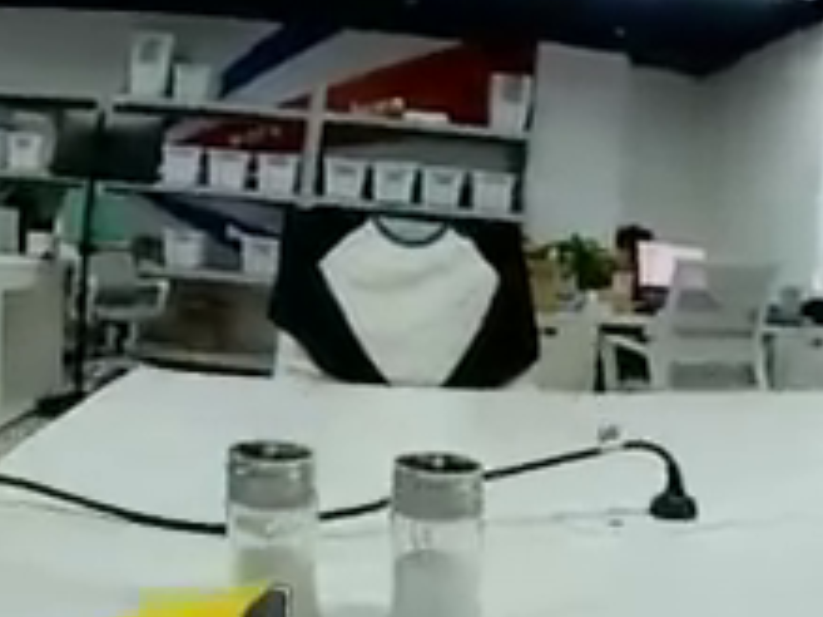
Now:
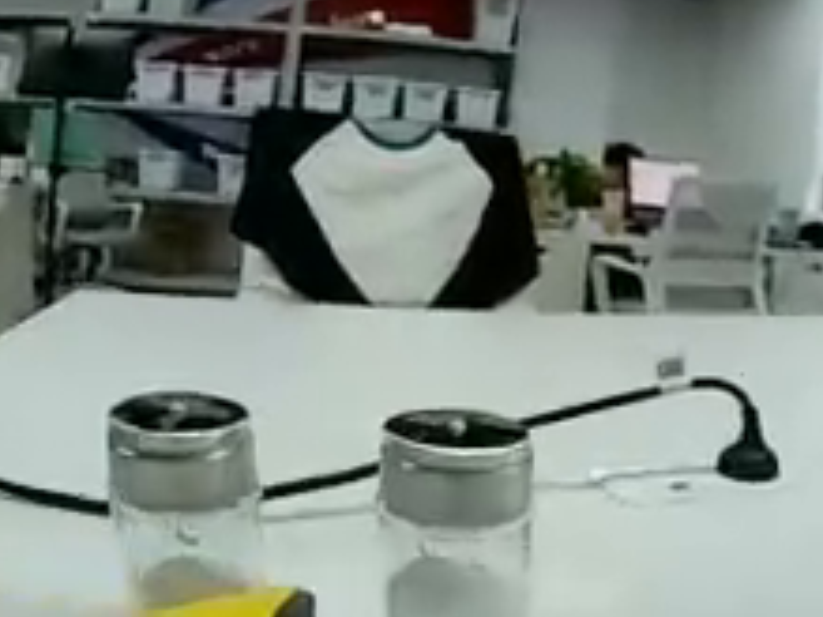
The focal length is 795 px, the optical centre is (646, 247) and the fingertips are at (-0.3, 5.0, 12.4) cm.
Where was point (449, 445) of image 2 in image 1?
[436, 471]
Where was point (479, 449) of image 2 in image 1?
[455, 474]
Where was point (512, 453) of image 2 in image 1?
[468, 482]
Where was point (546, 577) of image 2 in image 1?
[507, 595]
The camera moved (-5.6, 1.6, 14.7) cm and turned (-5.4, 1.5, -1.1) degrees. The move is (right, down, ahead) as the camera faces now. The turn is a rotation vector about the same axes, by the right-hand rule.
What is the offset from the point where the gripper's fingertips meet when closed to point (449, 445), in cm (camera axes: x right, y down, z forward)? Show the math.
Match in image 1: (436, 471)
Lens distortion: too large to triangulate
Depth by eye ≈ 20.5 cm
Right of the camera ≈ -5.3 cm
Down from the camera ≈ 5.3 cm
Offset = (right, down, depth) - fingertips = (-5.3, 5.3, 20.5) - (-0.3, 5.0, 12.4) = (-5.0, 0.3, 8.1) cm
Between the fingers? no
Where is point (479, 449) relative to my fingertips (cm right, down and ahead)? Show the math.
Match in image 1: (455, 474)
Lens distortion: too large to triangulate
Depth by eye ≈ 20.7 cm
Right of the camera ≈ -4.5 cm
Down from the camera ≈ 5.5 cm
Offset = (right, down, depth) - fingertips = (-4.5, 5.5, 20.7) - (-0.3, 5.0, 12.4) = (-4.2, 0.5, 8.3) cm
Between the fingers? no
